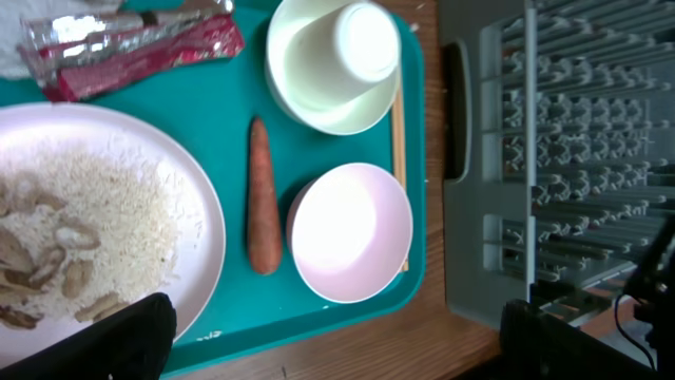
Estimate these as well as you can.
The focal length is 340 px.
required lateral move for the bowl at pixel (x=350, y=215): right
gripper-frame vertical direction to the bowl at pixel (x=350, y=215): down
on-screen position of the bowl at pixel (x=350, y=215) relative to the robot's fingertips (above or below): above
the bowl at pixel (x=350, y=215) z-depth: 338 millimeters
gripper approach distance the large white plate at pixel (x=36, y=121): 137 millimeters
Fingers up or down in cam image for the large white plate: up
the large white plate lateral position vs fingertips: 188 millimeters to the left
